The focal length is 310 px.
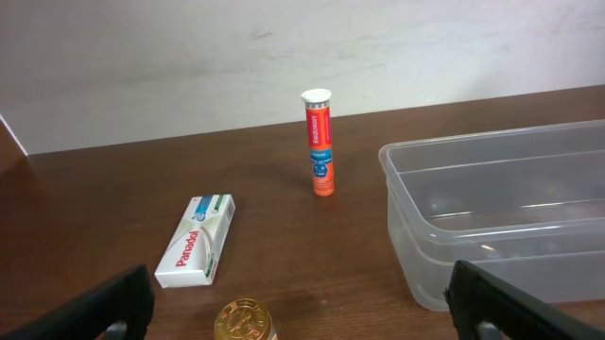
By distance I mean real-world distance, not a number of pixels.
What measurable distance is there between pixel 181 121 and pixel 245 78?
156 millimetres

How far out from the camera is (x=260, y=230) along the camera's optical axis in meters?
0.364

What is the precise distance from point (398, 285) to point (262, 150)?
0.330 meters

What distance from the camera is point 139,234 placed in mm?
379

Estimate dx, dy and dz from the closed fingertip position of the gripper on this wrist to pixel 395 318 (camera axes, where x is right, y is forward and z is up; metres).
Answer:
(0.078, 0.161, -0.091)

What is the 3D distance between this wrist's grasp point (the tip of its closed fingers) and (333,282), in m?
0.212

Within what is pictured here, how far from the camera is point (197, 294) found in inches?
11.63

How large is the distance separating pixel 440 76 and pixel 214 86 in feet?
1.434

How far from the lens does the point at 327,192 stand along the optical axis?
0.404 m

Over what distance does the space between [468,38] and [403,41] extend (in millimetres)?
122

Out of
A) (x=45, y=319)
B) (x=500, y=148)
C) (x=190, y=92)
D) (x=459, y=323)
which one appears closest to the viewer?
(x=45, y=319)

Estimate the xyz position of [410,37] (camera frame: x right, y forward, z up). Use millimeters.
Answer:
(195, 554, 242)

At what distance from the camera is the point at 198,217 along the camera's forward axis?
0.354 meters

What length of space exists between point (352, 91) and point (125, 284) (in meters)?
0.569

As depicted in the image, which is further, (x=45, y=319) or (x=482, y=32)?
(x=482, y=32)

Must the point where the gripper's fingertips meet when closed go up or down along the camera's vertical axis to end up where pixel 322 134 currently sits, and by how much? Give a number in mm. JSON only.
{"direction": "up", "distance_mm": 76}

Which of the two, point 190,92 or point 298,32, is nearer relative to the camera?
point 298,32

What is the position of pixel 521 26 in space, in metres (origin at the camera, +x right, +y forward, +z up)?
(0.398, 0.554, 0.263)

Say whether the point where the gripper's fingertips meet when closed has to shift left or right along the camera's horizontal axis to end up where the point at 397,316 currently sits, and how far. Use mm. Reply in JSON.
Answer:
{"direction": "right", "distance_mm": 80}

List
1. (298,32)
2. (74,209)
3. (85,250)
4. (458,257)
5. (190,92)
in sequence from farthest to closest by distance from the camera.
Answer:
(190,92), (298,32), (74,209), (85,250), (458,257)

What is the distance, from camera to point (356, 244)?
1.086 ft

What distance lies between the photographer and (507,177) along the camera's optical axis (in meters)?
0.330

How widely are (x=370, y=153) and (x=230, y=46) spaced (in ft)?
1.018

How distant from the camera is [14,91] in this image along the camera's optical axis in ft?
1.843

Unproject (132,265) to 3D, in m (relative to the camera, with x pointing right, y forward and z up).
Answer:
(-0.188, 0.336, -0.105)

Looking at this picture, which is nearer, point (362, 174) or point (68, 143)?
point (362, 174)

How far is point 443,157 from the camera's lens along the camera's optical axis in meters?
0.311
